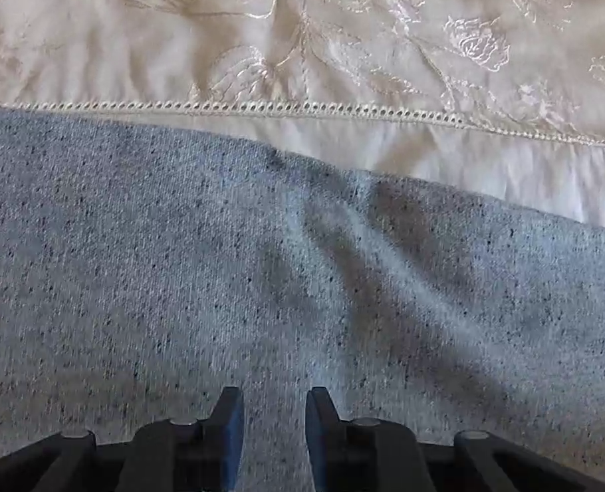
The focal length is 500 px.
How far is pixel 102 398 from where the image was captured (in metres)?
0.177

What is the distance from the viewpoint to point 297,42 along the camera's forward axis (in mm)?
266

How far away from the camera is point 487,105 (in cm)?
28.4

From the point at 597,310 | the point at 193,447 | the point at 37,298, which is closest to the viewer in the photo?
the point at 193,447

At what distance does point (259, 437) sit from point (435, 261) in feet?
0.366

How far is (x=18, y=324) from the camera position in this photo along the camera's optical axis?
17.8 cm

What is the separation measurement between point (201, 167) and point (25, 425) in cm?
13.1

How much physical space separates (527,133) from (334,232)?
147 millimetres

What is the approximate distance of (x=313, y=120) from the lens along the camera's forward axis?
24.6 cm

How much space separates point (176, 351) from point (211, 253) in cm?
4.2

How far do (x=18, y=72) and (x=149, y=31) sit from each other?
0.254ft

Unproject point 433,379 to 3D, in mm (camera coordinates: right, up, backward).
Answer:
(58, -58, -207)

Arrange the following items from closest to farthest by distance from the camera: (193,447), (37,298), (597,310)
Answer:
(193,447) < (37,298) < (597,310)

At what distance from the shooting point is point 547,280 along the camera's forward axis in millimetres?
235

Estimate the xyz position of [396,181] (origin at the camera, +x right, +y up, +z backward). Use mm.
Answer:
(46, 32, -241)

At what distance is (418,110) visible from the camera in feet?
0.861

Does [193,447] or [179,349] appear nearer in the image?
[193,447]

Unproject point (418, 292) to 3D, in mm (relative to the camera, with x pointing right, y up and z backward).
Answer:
(52, -20, -216)

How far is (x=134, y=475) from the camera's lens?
0.241 ft

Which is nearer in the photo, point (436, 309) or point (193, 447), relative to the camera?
point (193, 447)

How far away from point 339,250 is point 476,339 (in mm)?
76

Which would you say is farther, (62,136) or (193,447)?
(62,136)

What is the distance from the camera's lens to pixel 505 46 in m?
0.321
